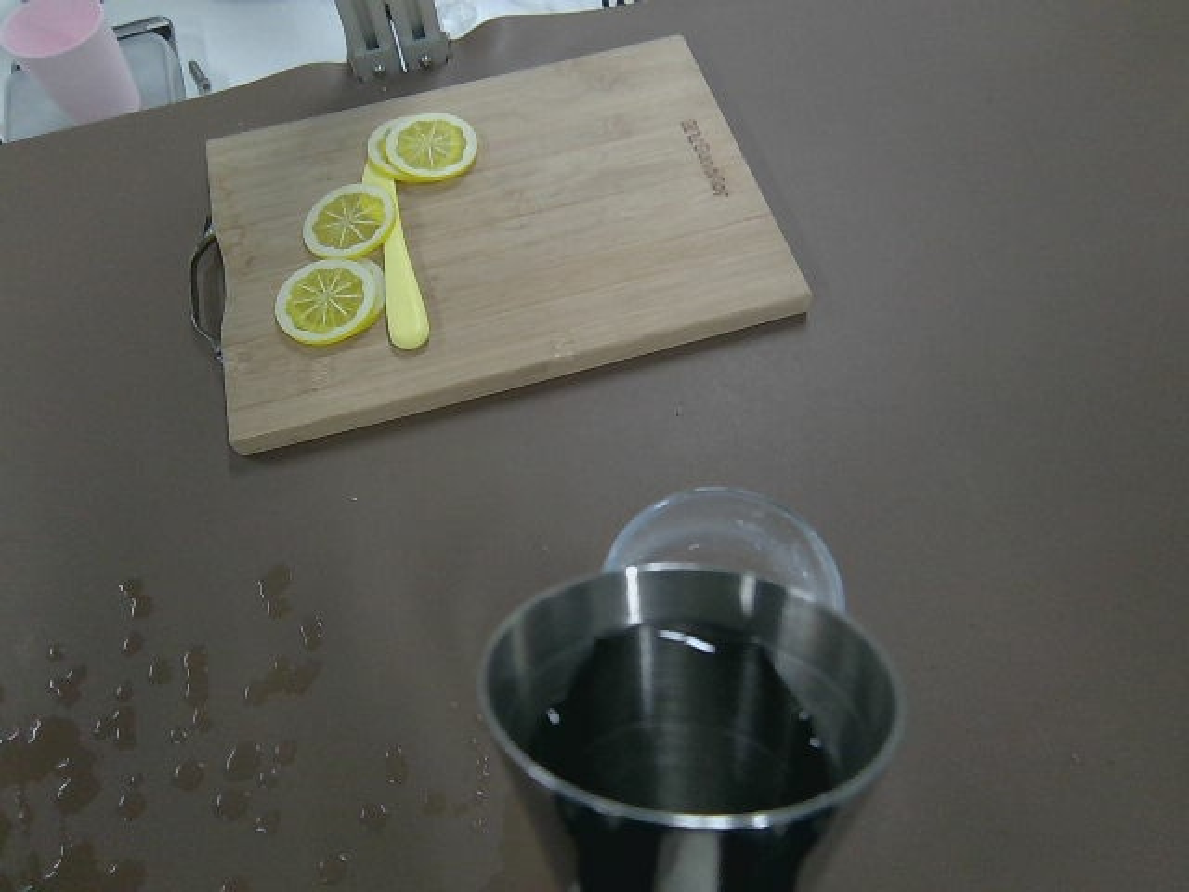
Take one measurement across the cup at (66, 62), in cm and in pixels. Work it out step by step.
Real size ≈ 6.4 cm
Edge pixels: (35, 78), (116, 39)
Size in the image = √((116 - 35)² + (78 - 39)²) = 90 px
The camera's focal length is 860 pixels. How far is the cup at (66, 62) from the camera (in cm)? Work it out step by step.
Depth = focal length × real size / size in the image = 860 × 6.4 / 90 = 61.2 cm
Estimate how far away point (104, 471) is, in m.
0.474
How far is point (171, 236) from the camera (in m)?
0.551
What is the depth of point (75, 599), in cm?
44.0
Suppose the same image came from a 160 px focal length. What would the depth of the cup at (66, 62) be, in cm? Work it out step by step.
Depth = focal length × real size / size in the image = 160 × 6.4 / 90 = 11.4 cm
